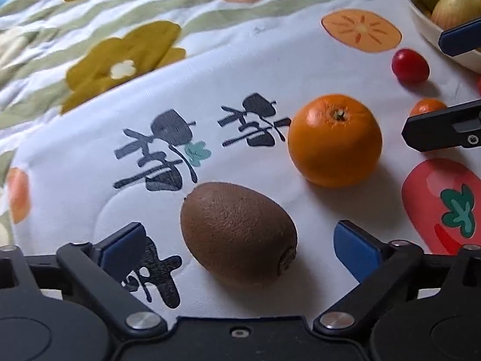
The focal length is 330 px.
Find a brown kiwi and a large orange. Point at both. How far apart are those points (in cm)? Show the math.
Brown kiwi: pixel (238, 234), depth ≈ 14.8 cm
Large orange: pixel (335, 140), depth ≈ 17.6 cm
Difference across the image ≈ 6.9 cm
Depth difference = 17.6 − 14.8 = 2.8 cm
Straight-line distance = √(difference across the image² + depth difference²) = √(6.9² + 2.8²) = 7.4 cm
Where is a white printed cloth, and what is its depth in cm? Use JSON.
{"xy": [79, 181], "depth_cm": 21.3}
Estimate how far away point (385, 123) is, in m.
0.231
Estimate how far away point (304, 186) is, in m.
0.203
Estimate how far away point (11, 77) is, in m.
0.614
